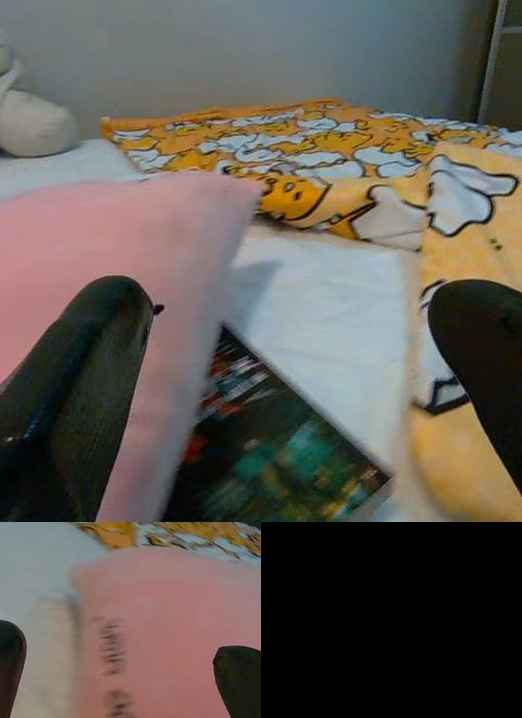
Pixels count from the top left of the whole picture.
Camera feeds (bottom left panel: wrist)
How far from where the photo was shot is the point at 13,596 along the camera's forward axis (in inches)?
17.90

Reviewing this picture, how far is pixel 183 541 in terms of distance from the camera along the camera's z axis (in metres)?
0.842

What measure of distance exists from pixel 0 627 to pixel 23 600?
1.263 ft

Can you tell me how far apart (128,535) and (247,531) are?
53.2 centimetres

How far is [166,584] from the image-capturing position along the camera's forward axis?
0.279m

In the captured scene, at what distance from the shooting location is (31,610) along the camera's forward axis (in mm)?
439

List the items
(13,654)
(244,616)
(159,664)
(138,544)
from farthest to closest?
1. (138,544)
2. (244,616)
3. (159,664)
4. (13,654)

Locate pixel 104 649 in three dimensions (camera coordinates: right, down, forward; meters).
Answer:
(-0.020, 0.023, 0.232)

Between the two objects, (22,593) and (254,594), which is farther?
(22,593)

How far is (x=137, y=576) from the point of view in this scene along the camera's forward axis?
303mm

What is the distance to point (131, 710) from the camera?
0.184 meters

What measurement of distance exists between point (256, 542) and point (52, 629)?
32.69 inches

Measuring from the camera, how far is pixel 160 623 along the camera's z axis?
0.766 ft

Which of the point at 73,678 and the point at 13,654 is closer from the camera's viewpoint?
the point at 13,654

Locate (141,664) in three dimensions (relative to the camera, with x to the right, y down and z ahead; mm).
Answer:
(7, 30, 207)

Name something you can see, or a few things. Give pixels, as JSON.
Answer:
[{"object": "soft pink square pillow", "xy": [189, 670]}]

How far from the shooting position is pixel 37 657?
361mm

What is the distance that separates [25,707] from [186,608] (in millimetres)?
185
